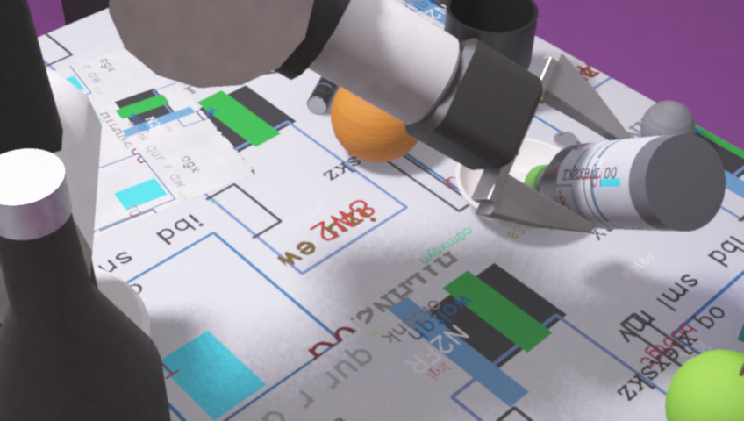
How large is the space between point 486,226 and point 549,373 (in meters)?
0.14

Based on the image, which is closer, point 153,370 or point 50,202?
point 50,202

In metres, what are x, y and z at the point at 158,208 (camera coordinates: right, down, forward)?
(-0.160, -0.002, 0.813)

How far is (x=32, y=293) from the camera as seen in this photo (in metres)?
0.40

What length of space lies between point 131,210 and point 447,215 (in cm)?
23.8

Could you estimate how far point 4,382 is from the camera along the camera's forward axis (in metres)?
0.43

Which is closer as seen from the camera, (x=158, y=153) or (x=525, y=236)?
(x=525, y=236)

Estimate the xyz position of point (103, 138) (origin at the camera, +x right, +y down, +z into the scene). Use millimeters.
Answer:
(-216, -58, 872)

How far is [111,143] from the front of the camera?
86.7 cm

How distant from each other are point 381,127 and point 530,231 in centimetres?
13.6

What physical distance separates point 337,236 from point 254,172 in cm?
9.6

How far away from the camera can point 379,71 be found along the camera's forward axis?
1.888 ft

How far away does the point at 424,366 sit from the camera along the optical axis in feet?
2.33

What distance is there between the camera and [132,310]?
69.1 cm

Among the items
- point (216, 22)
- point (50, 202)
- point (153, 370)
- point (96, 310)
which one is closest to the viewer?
point (50, 202)

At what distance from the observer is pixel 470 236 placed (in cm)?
80.1

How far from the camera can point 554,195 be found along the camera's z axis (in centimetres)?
66.1
